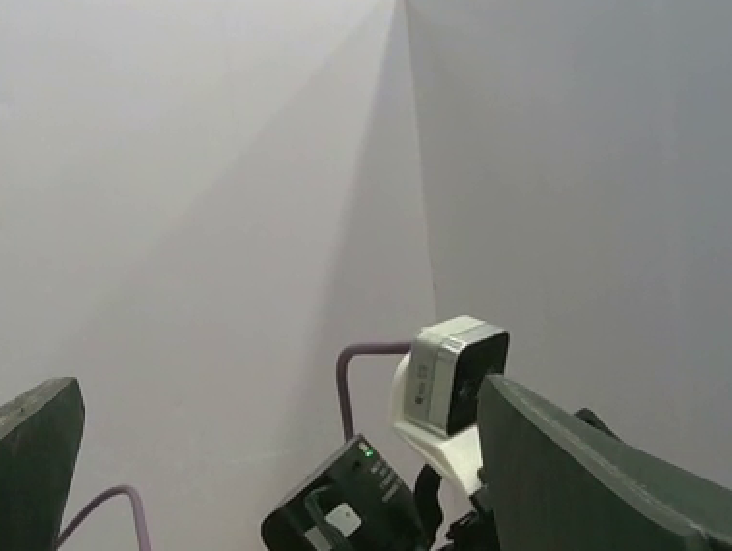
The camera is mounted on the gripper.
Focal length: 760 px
<question>Range to point column 176, row 405? Give it in centimeters.</question>
<answer>94.5 centimeters</answer>
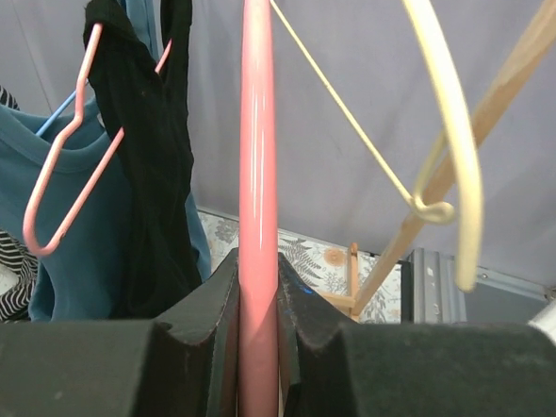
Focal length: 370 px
<question>Range to point column 26, row 325? Give it in centimeters.</question>
<answer>3.3 centimeters</answer>
